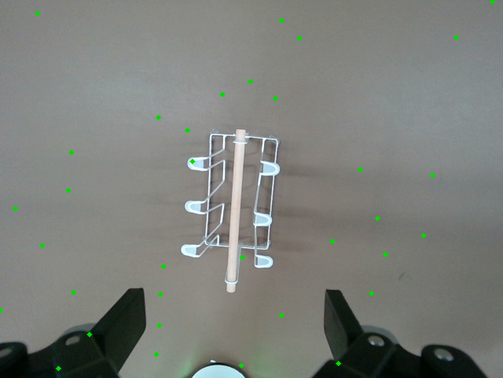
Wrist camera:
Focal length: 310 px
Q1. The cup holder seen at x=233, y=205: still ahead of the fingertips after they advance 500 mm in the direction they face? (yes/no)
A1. no

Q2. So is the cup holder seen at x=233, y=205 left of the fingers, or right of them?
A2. left

